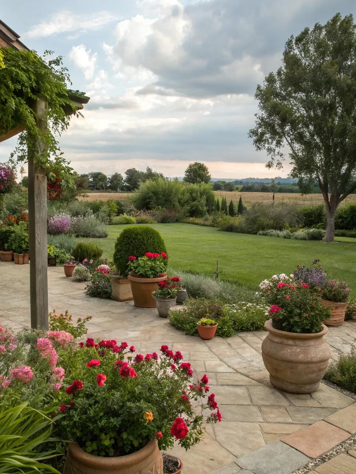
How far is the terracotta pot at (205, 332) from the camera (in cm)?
499.4
